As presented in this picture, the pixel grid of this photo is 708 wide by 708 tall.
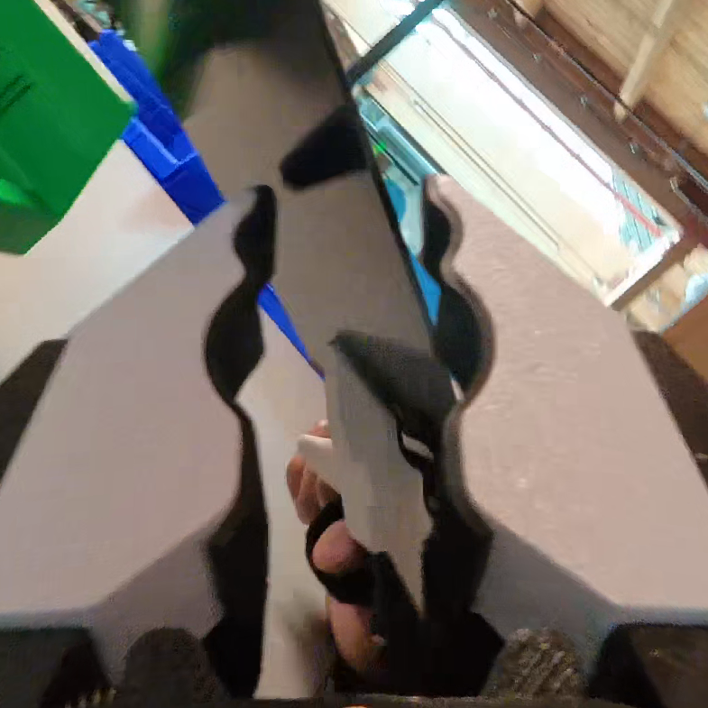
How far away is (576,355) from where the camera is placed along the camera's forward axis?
0.090m

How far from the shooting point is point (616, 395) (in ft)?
0.279

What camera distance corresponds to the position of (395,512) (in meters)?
0.228

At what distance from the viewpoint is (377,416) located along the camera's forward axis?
0.216 metres

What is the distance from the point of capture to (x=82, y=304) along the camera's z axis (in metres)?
0.382

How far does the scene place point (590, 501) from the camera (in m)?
0.074

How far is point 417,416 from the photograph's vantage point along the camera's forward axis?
0.681ft
